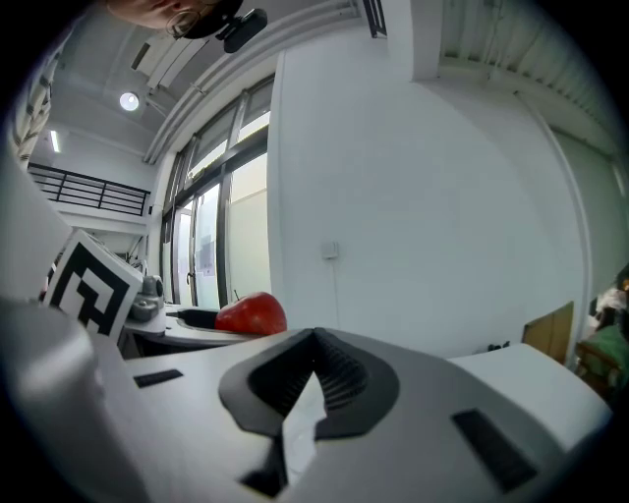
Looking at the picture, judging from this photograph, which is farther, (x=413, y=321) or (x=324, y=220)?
(x=324, y=220)

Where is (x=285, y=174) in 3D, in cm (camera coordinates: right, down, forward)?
(-19.0, -48.9, 84.2)

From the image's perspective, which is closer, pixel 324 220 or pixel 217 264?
pixel 324 220

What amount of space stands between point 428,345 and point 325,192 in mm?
890

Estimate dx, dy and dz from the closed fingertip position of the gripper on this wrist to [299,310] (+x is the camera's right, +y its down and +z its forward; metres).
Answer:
(-0.084, 0.253, 0.653)

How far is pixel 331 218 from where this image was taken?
723 millimetres

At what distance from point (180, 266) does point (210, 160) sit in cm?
175.9

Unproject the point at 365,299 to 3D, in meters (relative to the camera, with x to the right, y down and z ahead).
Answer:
(0.221, 0.207, 0.641)

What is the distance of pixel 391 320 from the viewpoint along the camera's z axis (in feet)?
1.92

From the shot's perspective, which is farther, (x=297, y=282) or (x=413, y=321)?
(x=297, y=282)

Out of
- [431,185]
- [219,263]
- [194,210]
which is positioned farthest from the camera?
[194,210]

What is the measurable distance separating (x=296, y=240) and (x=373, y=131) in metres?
0.75

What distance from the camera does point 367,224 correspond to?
25.89 inches

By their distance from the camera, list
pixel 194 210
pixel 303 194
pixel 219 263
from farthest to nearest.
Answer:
pixel 194 210, pixel 219 263, pixel 303 194

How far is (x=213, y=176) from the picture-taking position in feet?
5.26

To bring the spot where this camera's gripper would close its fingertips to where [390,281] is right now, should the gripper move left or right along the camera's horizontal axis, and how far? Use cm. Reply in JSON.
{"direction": "right", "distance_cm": 33.2}

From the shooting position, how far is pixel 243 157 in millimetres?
1435

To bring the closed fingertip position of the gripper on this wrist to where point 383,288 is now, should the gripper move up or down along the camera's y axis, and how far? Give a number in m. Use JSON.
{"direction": "down", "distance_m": 0.101}

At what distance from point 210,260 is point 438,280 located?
2.03m

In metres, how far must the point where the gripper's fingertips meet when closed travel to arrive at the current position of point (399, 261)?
0.61

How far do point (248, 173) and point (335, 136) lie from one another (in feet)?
3.75

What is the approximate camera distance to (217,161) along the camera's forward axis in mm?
1531

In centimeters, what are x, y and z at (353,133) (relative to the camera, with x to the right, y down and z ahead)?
(21.0, -68.6, 69.5)

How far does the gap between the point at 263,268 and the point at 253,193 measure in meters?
0.78

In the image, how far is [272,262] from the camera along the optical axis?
0.82m

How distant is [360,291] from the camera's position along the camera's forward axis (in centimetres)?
65.2

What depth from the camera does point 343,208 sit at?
703mm
